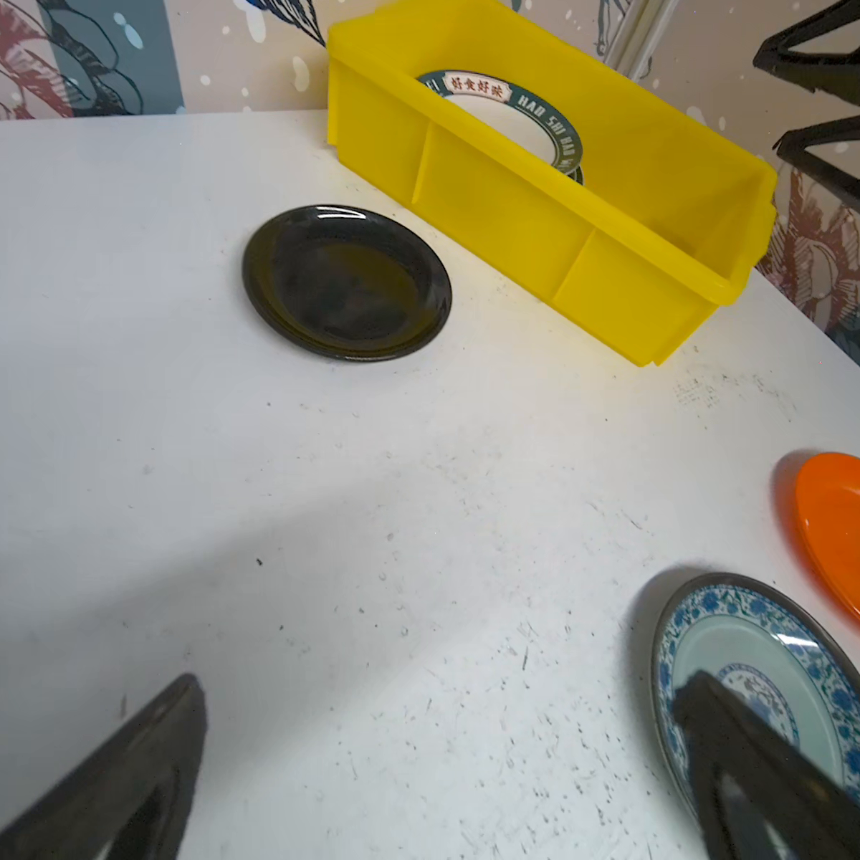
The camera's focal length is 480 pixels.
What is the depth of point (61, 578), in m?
0.22
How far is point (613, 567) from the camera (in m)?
0.30
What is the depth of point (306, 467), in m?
0.28
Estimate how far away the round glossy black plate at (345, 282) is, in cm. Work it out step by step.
Real size ≈ 14.8 cm
Edges: (243, 262), (451, 303)
Size in the image = √((451 - 243)² + (303 - 262)²) = 212 px
Depth = focal length × real size / size in the image = 480 × 14.8 / 212 = 33.5 cm
